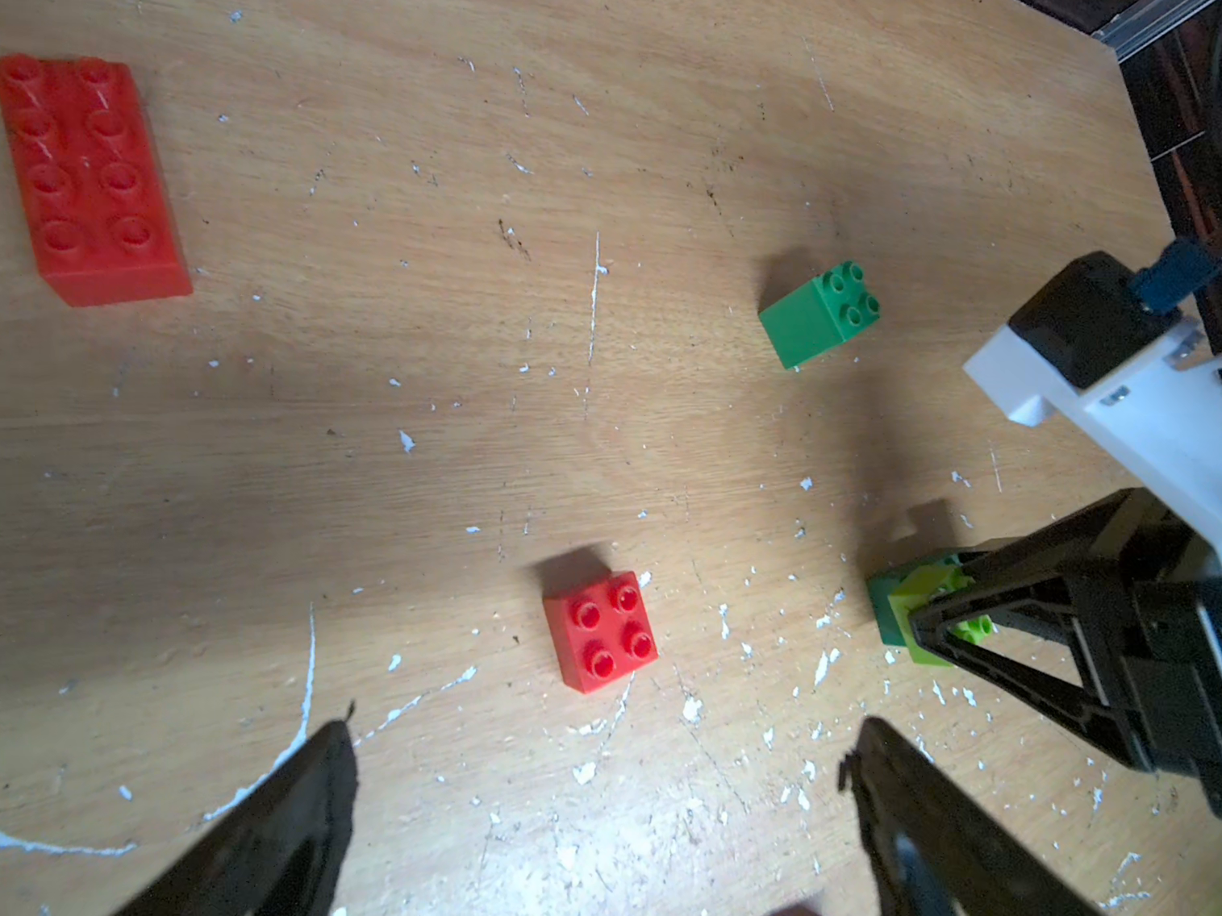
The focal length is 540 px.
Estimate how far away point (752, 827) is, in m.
0.226
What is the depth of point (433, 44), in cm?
23.8
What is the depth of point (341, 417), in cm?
19.1
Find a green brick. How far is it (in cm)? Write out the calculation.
Position in the image: (828, 309)
Edge pixels: (805, 285), (837, 345)
Span in pixels = √((837 − 805)² + (345 − 285)²) = 68 px
Real span ≈ 3.1 cm
Depth = focal length × real span / span in pixels = 540 × 3.1 / 68 = 24.6 cm
